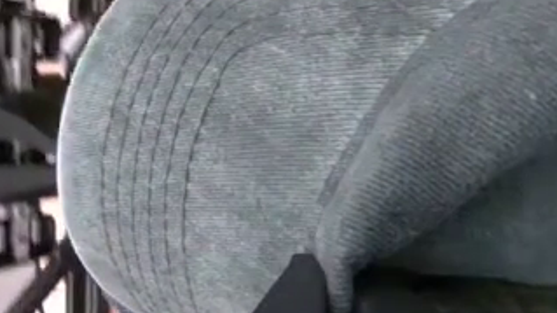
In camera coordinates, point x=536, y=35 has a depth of 8.9 centimetres.
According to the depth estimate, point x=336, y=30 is 10.6 centimetres from the camera.
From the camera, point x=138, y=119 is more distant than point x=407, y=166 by 3.0 centimetres.
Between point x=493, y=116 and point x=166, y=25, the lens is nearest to point x=493, y=116.
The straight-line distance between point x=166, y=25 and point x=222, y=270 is 5.3 centimetres.
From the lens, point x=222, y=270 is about 11.6 centimetres away.
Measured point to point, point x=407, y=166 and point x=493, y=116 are 1.5 centimetres apart.
